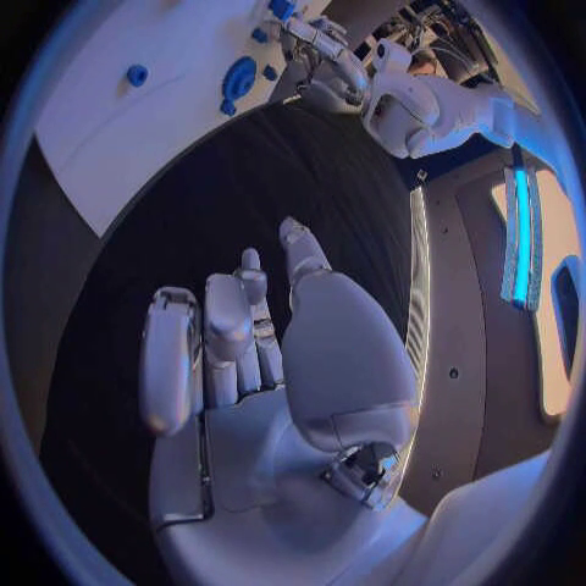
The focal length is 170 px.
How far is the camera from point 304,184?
79.5 centimetres

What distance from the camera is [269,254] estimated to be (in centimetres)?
64.5

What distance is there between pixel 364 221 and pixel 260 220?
0.820 m

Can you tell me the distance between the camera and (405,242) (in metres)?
1.563

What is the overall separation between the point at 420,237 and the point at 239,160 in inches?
89.22

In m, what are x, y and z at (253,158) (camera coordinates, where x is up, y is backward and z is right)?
(0.491, -0.637, -0.161)

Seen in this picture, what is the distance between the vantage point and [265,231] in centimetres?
64.4

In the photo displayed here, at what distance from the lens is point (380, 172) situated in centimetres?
146.0

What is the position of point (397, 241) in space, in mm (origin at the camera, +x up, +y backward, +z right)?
(422, -1403, 1086)

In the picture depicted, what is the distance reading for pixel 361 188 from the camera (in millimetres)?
1143

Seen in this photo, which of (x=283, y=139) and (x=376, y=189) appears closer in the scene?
(x=283, y=139)

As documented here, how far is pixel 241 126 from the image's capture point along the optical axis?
615 mm

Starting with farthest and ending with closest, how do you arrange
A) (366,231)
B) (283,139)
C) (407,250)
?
(407,250)
(366,231)
(283,139)

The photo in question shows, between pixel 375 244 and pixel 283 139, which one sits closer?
pixel 283 139

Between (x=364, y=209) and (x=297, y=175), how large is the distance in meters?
0.626

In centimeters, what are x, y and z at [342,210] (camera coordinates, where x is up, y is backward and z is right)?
(41.8, -94.9, 33.6)

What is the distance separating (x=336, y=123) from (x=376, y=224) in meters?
0.809

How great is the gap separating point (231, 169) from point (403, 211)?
2.096 meters

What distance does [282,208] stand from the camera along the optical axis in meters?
0.702

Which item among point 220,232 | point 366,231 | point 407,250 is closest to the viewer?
point 220,232

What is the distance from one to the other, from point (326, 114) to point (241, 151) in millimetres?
1030

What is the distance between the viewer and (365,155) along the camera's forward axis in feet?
4.354

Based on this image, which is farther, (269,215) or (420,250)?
(420,250)
